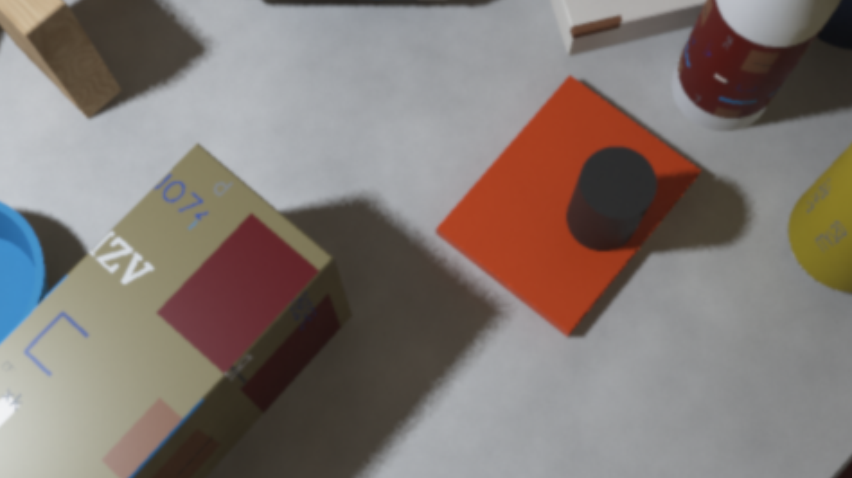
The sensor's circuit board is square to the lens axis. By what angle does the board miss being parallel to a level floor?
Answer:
~17°
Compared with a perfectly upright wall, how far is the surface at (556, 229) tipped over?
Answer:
~89°
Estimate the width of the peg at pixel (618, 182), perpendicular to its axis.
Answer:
~3.1 centimetres
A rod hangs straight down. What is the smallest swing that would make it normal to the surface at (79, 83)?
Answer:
~90°
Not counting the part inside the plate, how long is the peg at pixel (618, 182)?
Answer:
~4.6 centimetres
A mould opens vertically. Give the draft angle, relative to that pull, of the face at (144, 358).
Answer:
~90°
